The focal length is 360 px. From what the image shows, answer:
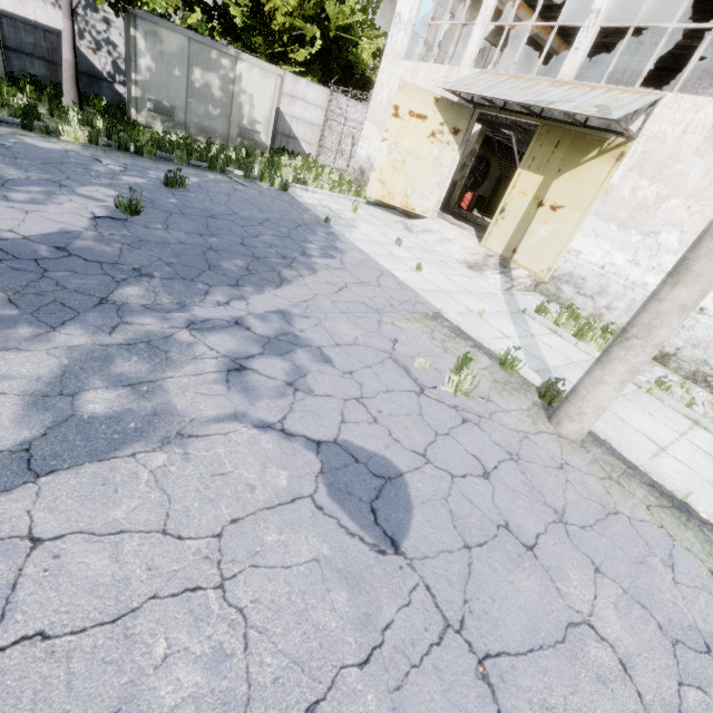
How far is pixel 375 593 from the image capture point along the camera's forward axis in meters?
2.41

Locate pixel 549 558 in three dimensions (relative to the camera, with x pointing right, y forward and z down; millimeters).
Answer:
(1667, 3074, 1744)

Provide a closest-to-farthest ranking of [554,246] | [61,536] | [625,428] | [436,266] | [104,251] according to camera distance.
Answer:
[61,536], [104,251], [625,428], [436,266], [554,246]

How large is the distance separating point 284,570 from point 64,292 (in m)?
3.92

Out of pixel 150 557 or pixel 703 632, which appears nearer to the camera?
pixel 150 557

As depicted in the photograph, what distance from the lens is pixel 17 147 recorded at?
751 centimetres

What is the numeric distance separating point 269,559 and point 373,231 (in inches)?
415

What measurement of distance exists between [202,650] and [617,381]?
4786mm

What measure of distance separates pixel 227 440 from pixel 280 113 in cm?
2157

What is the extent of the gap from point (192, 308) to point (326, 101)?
2079 centimetres

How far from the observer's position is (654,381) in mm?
7535

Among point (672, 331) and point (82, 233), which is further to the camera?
point (82, 233)

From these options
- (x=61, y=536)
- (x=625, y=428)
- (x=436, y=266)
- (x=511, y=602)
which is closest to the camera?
(x=61, y=536)

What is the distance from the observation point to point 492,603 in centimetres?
260

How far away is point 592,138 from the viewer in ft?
32.2

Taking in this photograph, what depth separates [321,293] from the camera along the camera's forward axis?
20.2 feet

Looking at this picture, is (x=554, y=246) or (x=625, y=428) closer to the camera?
(x=625, y=428)

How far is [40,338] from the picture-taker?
11.0 feet

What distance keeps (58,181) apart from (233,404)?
6662 millimetres

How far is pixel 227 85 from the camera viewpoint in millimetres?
14414

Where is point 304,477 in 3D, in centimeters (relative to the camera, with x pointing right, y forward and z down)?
(-43, 299, 101)

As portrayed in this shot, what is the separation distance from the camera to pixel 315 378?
13.6 feet

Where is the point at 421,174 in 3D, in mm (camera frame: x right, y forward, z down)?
(2511, 13734, -7017)
